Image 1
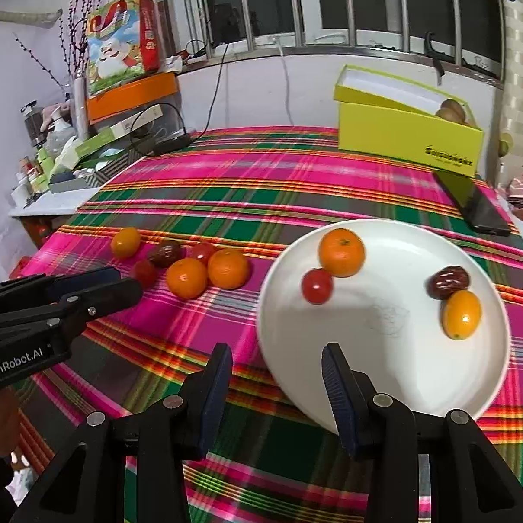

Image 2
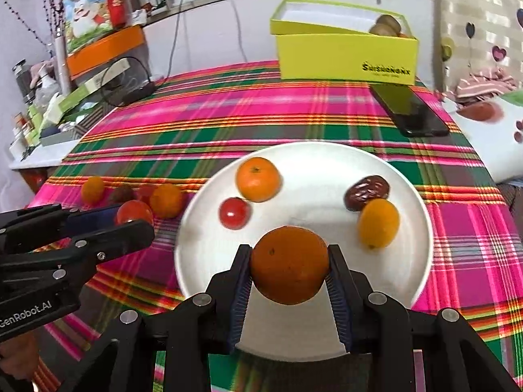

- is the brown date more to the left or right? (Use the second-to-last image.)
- right
